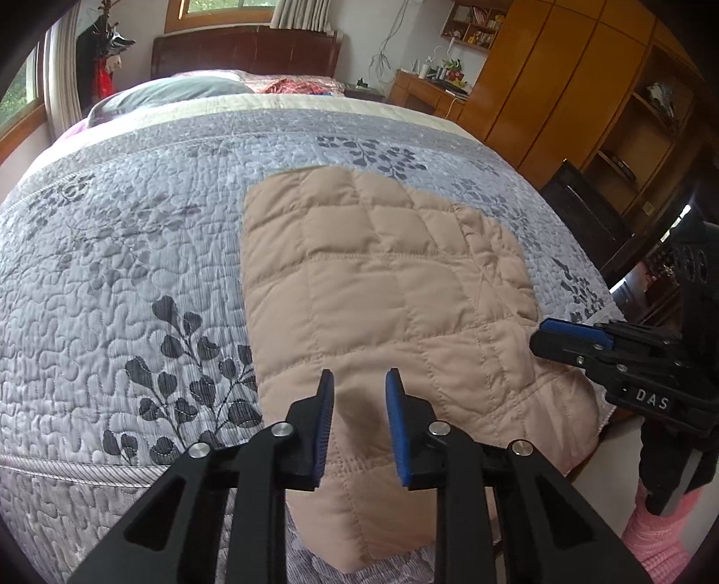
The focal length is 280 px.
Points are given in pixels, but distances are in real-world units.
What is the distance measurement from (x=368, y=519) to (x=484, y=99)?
228.6 cm

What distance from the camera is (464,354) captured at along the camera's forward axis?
155 mm

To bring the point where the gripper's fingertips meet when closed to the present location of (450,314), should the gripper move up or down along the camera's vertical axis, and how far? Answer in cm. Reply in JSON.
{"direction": "up", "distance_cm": 2.9}

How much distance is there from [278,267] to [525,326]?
186mm

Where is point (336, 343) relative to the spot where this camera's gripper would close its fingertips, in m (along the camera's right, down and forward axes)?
(-0.012, -0.014, 0.019)

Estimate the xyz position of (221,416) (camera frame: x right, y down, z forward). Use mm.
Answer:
(-98, 80, 170)

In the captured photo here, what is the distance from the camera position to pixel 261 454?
0.215 ft

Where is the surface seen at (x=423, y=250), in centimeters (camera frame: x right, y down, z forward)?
(4.8, -4.1, 19.9)

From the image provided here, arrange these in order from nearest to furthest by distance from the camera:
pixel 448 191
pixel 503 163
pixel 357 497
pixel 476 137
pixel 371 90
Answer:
pixel 357 497
pixel 448 191
pixel 503 163
pixel 476 137
pixel 371 90

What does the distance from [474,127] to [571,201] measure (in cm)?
118.2

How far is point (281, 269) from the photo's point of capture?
0.182 m

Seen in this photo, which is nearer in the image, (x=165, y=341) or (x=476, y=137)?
(x=165, y=341)

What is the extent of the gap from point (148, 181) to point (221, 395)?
0.329 metres

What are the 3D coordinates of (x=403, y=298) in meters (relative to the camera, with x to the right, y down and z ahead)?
(0.028, -0.004, 0.168)

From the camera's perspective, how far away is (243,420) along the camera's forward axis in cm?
17.3

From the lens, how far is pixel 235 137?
1.239ft

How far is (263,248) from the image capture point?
19.5 cm

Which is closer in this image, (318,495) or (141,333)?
(318,495)

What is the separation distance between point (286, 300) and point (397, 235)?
0.094 meters

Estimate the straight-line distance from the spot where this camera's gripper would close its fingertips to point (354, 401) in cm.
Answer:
1.4

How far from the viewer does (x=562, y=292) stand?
1.248ft

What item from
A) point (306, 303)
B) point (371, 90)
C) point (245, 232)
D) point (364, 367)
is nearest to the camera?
point (364, 367)

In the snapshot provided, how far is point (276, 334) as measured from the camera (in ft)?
0.526

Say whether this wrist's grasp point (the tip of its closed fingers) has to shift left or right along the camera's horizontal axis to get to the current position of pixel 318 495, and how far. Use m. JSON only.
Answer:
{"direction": "left", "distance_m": 0.020}

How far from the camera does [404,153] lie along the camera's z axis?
1.559 feet

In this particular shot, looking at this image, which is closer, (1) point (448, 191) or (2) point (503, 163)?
(1) point (448, 191)

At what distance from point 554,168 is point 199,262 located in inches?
71.00
